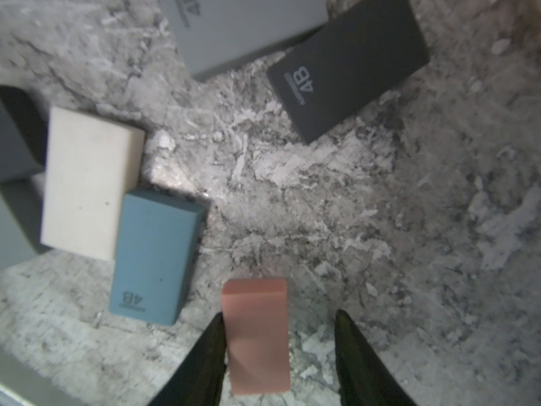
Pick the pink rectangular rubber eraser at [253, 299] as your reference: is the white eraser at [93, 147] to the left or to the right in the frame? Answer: left
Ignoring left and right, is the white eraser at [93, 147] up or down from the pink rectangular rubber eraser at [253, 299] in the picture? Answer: up
